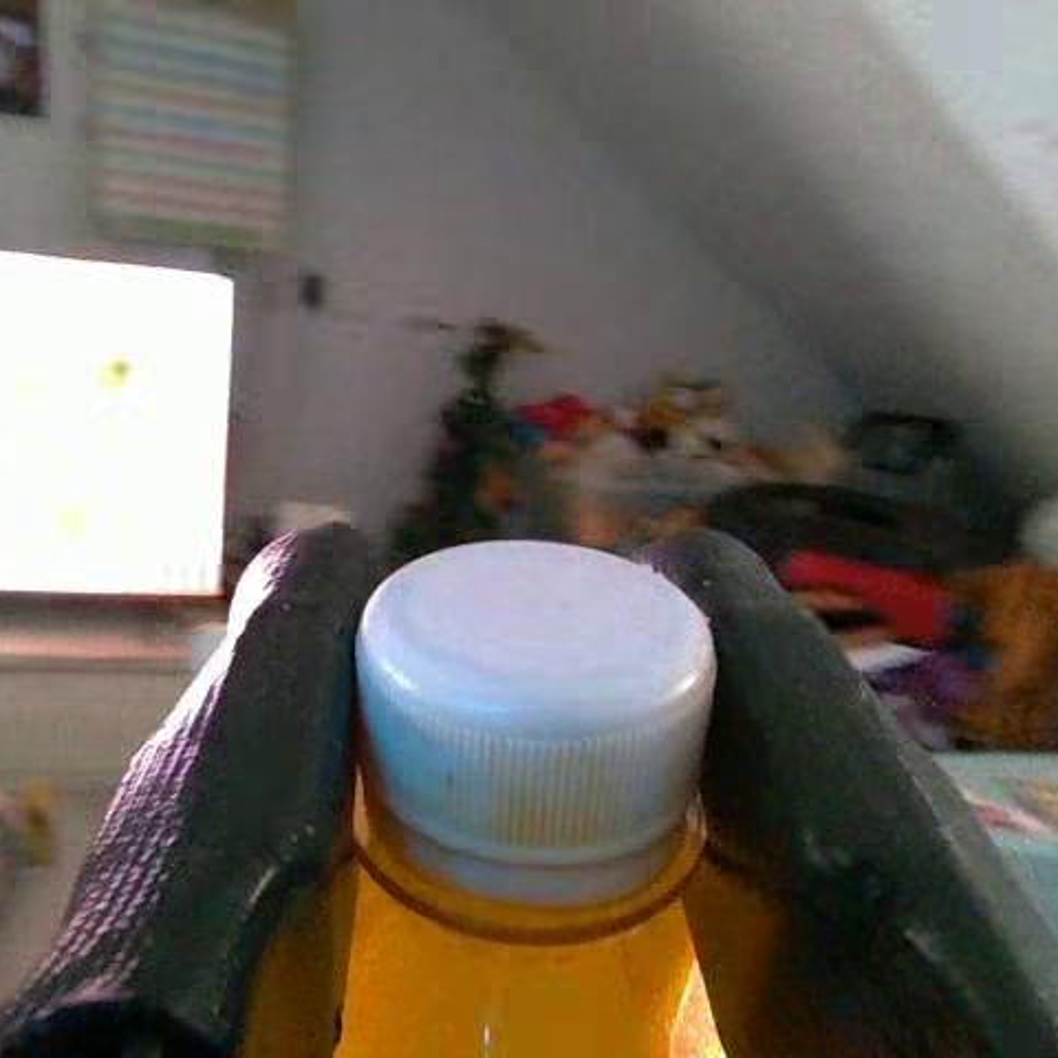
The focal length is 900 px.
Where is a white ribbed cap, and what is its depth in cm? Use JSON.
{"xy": [538, 673], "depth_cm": 6.5}
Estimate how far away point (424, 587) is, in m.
0.075
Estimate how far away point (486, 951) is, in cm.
6.9
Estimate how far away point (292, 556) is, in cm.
8.5
